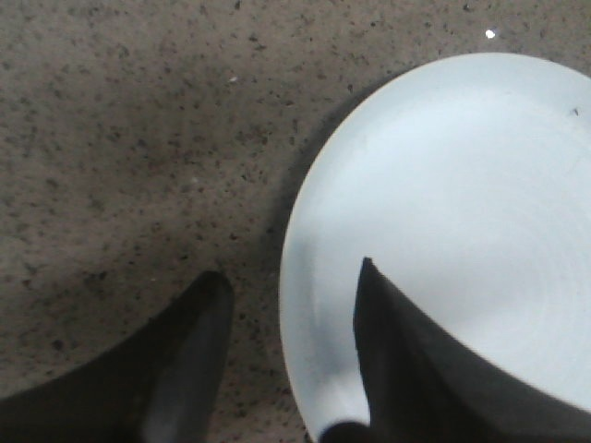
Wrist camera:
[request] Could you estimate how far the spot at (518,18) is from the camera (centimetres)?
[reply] 20 centimetres
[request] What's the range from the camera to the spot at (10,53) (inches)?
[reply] 6 inches
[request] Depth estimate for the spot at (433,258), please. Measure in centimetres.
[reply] 18 centimetres
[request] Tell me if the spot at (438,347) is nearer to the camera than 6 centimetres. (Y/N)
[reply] N
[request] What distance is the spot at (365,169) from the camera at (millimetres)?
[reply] 167 millimetres
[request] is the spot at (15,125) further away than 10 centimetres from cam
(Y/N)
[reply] Y
